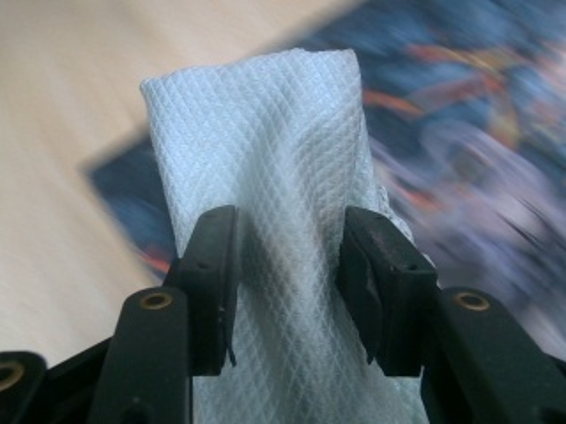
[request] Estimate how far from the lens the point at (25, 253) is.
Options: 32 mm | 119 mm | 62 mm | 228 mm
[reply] 119 mm
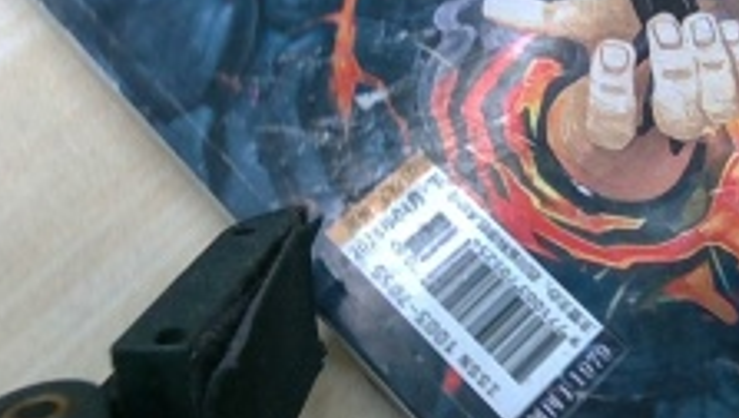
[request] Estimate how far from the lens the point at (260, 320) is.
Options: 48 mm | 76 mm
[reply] 76 mm
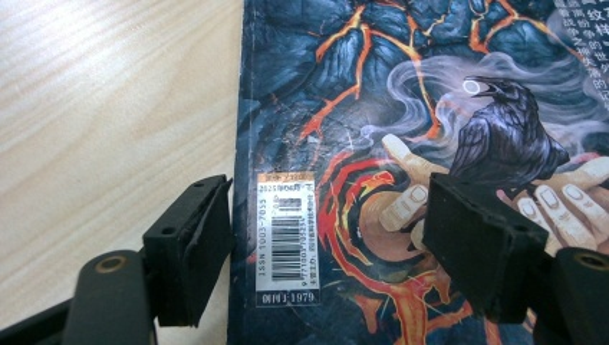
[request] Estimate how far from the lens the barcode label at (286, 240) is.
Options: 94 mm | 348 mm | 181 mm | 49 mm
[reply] 94 mm
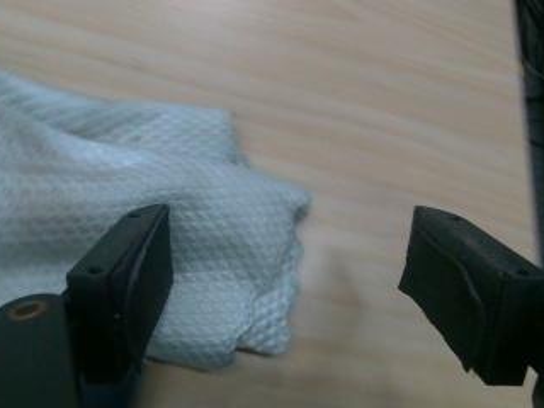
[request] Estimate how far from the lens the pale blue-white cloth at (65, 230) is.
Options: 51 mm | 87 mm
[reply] 87 mm
